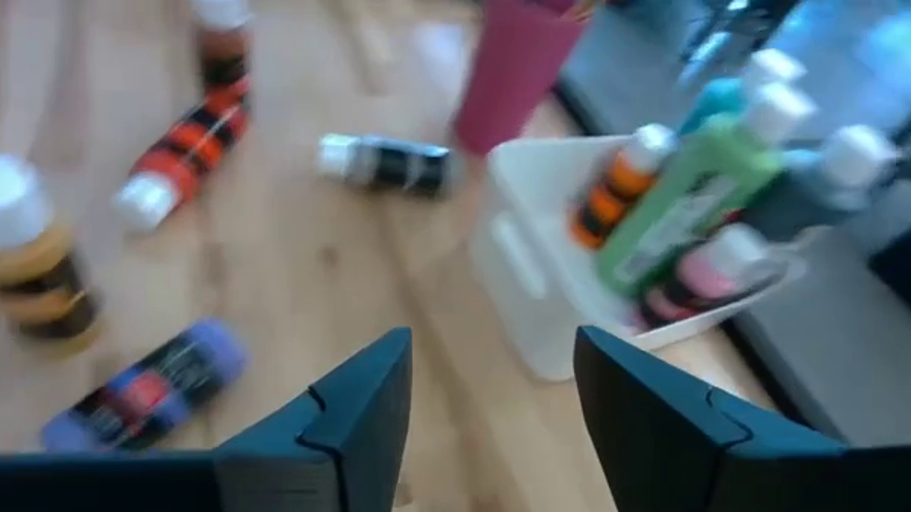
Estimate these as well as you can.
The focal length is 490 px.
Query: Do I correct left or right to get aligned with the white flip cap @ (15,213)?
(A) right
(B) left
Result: (B)
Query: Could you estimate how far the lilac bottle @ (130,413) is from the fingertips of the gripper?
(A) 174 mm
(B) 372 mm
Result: (A)
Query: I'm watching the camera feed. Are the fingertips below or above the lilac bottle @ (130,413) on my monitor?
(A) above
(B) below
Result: (A)
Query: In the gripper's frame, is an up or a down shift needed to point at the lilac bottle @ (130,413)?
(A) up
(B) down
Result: (B)
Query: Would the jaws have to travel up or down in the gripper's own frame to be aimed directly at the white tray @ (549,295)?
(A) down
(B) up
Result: (A)
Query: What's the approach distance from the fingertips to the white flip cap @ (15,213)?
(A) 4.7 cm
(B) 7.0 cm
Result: (B)
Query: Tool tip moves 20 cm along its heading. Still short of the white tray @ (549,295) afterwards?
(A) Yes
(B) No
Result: (B)
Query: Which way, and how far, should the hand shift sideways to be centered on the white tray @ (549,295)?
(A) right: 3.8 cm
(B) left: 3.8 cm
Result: (A)
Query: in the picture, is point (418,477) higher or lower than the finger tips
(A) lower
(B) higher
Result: (A)
